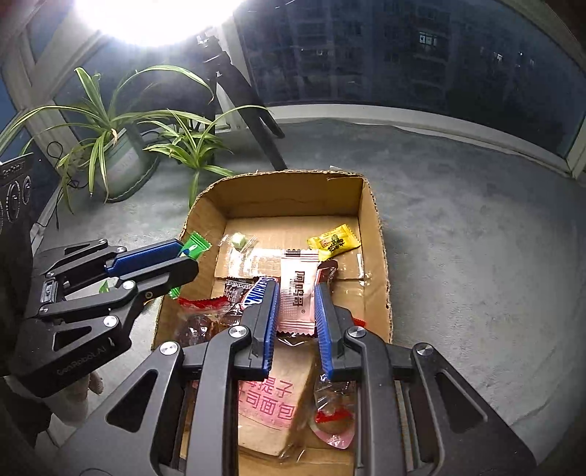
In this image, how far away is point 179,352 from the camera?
63 mm

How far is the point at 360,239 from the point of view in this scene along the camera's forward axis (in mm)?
226

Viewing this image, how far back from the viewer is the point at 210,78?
204mm

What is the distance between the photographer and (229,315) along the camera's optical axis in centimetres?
14.9

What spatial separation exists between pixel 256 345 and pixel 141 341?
22.7 cm

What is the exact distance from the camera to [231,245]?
0.245 metres

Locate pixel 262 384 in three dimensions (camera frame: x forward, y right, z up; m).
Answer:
(0.130, -0.022, -0.107)

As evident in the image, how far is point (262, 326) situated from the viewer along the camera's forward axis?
8.2cm

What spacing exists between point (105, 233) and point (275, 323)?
401mm

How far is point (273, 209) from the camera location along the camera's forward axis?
0.251 metres

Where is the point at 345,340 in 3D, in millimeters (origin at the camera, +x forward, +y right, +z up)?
(74, 19, -40)

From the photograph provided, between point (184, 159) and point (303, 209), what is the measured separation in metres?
0.167

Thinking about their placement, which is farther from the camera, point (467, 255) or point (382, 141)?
point (382, 141)

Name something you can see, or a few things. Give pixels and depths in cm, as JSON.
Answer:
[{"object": "grey carpeted floor", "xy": [476, 256], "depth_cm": 19.6}, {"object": "small pale green sweet", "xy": [238, 241], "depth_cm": 23.9}, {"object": "pink-white snack packet", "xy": [297, 289], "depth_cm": 12.3}, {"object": "yellow candy", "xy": [335, 241], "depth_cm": 21.7}, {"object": "bread bag", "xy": [267, 399], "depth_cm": 12.3}]

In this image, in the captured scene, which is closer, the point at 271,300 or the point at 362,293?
the point at 271,300

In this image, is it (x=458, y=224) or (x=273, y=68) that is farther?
(x=273, y=68)

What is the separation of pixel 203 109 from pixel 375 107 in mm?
290

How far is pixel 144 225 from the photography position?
0.971ft
